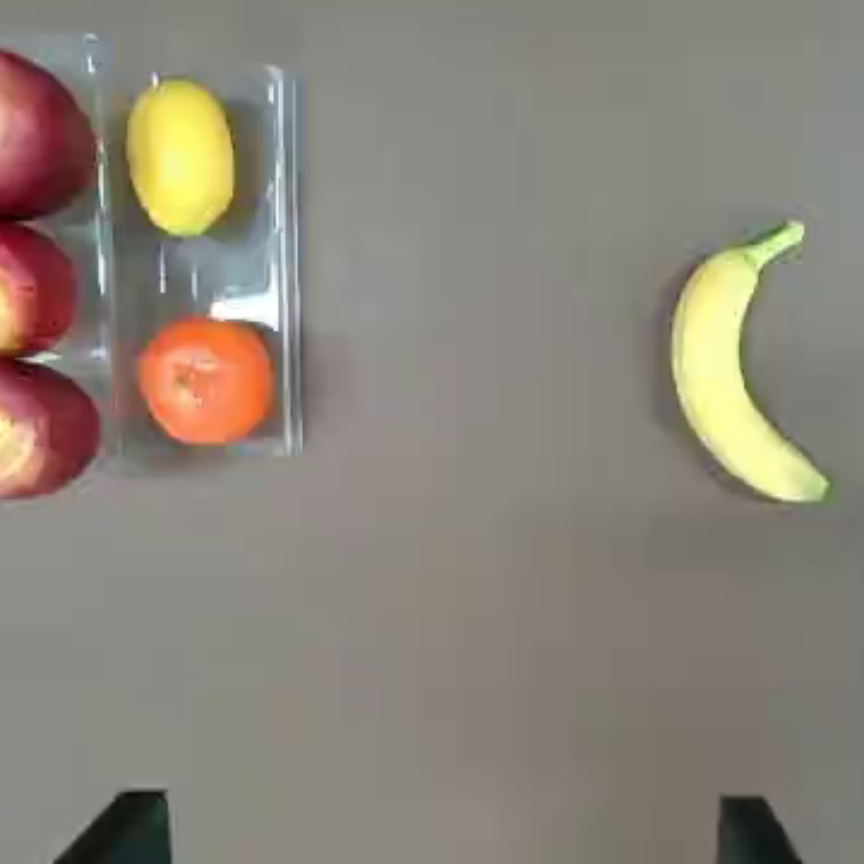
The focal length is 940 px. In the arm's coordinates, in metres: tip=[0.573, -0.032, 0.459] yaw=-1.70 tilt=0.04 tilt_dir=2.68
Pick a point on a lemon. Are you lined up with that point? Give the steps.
Lemon: pixel (176, 128)
Going straight down, the gripper lands at: (506, 471)
Offset right in the image ≈ -0.173 m
Offset up in the image ≈ 0.195 m
Image right, in the arm's axes = (cos(yaw), sin(yaw)) = (cos(-1.70), sin(-1.70)) = (-0.129, -0.992)
Image up, in the arm's axes = (-sin(yaw), cos(yaw)) = (0.992, -0.129)
Move = offset right × image right + offset up × image up = -0.173 × (-0.129, -0.992) + 0.195 × (0.992, -0.129) = (0.216, 0.146) m
Target = tip + move = (0.573, -0.032) + (0.216, 0.146) = (0.789, 0.114) m
Distance to move = √(0.216² + 0.146²) = 0.261 m
Lined up (within 0.02 m)? 0.261 ≥ 0.02, so no
